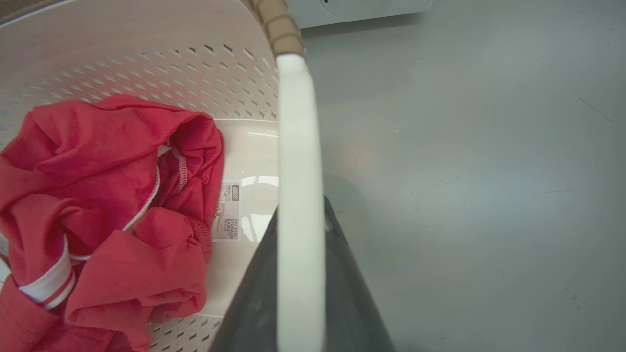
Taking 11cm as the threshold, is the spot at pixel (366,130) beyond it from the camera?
Yes
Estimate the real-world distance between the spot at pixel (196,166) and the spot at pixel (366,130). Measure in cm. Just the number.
17.9
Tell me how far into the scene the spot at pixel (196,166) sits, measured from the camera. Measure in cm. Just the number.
23.8
